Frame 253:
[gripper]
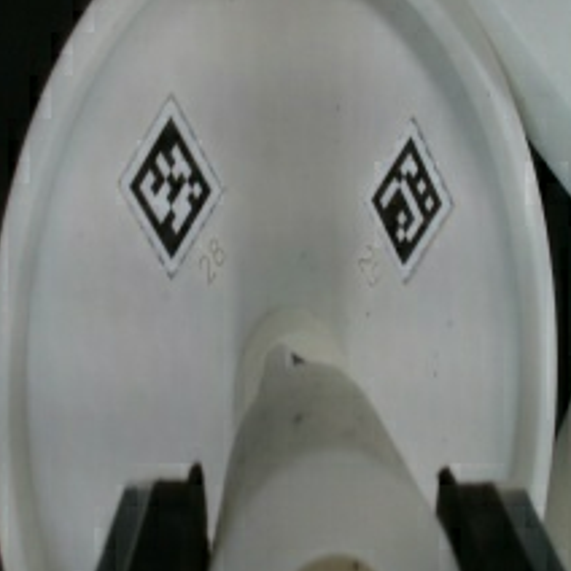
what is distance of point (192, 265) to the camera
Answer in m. roughly 0.154 metres
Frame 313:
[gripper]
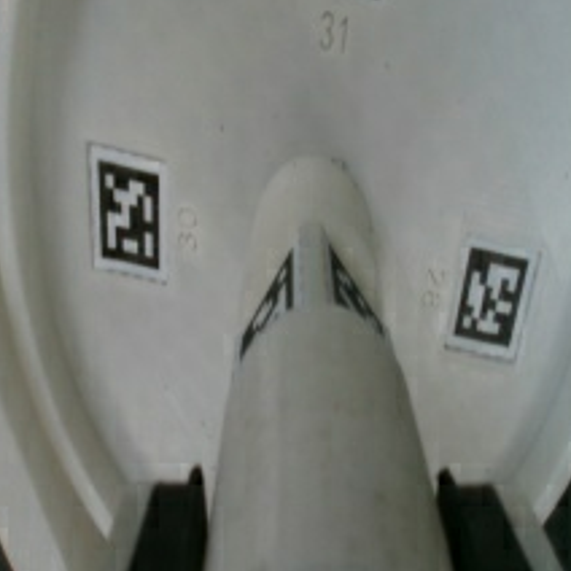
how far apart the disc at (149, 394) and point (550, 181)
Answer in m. roughly 0.146 metres
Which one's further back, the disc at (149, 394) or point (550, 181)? the disc at (149, 394)
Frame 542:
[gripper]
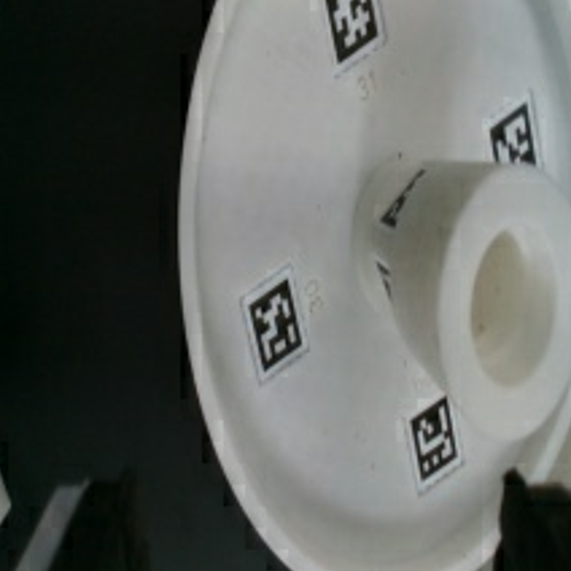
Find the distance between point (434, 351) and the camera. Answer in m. roughly 0.120 metres
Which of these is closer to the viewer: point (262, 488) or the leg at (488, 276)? the leg at (488, 276)
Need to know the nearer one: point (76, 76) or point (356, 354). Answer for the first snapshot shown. point (76, 76)
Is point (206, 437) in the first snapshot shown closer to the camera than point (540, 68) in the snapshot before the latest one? no
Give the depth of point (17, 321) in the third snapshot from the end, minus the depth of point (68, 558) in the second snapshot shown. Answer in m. -0.023 metres
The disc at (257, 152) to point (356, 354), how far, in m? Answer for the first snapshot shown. roughly 0.057 metres
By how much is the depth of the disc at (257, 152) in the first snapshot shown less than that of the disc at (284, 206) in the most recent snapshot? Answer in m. 0.047 metres
